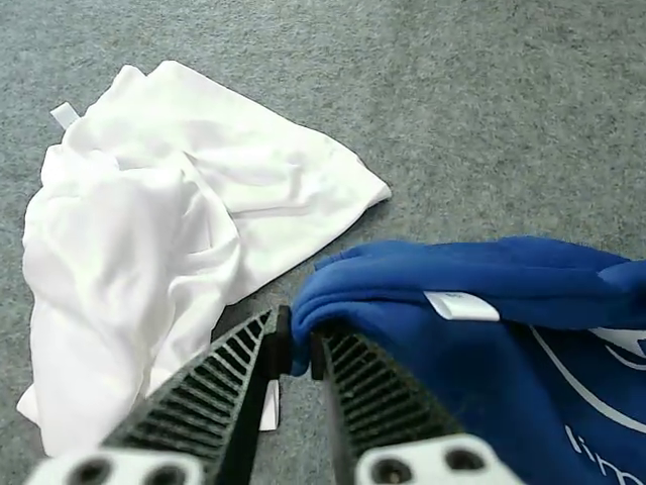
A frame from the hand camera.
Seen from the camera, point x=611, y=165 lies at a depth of 11 in.
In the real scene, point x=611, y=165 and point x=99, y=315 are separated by 12 in, point to point.
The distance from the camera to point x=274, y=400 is 10 in.
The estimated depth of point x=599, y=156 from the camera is 11 in.
